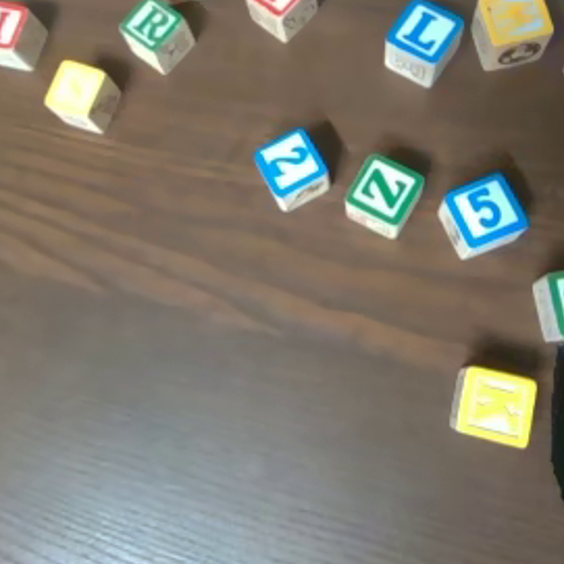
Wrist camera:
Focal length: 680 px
Question: What's the actual width across the blue-faced cube at pixel (288, 159) (cm)?
Answer: 3.1 cm

Question: What's the grasp width for the yellow cube at pixel (496, 394) (cm)?
Answer: 3.3 cm

Question: Out of the yellow cube at pixel (496, 394) and the blue-faced cube at pixel (288, 159), which is closer in?
Answer: the yellow cube

